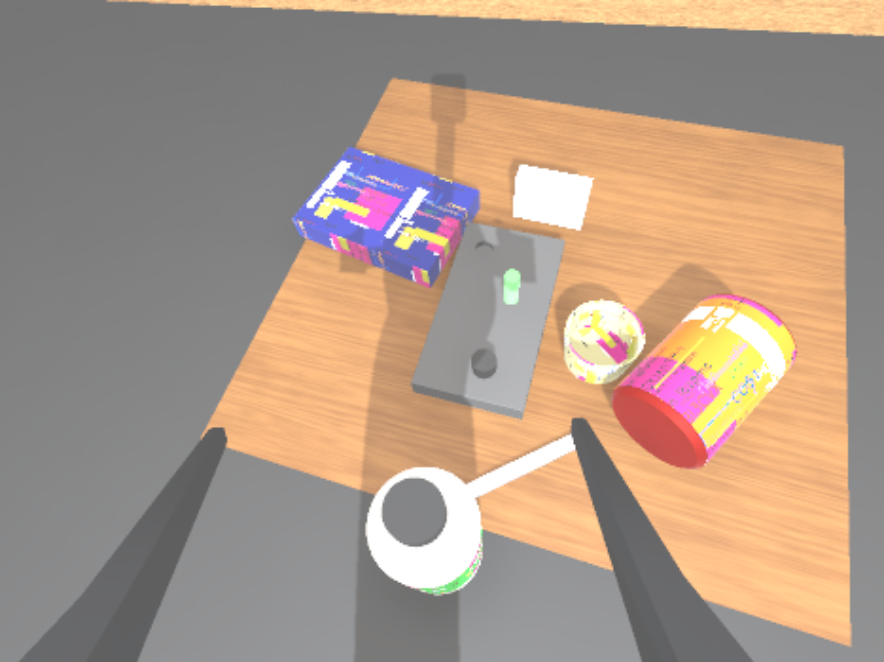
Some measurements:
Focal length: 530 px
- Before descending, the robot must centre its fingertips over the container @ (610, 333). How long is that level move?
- 18.2 centimeters
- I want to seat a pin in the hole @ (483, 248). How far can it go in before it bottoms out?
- 0.6 centimeters
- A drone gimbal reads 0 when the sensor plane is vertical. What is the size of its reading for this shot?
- 61°
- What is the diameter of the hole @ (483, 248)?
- 1.6 centimeters
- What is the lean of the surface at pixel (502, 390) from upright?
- 90°
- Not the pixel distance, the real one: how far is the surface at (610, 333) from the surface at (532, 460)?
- 12.5 centimeters
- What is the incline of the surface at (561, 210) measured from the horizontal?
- 90°
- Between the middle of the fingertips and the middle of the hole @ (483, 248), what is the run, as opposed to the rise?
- 23.9 centimeters
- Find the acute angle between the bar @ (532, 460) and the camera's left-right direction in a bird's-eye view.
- 24°
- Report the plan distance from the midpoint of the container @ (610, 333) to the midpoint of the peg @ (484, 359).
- 9.2 centimeters
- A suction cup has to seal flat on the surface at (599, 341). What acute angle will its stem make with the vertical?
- 0°
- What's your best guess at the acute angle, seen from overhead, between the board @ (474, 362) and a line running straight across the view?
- 73°
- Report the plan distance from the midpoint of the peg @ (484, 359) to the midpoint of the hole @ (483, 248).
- 11.4 centimeters
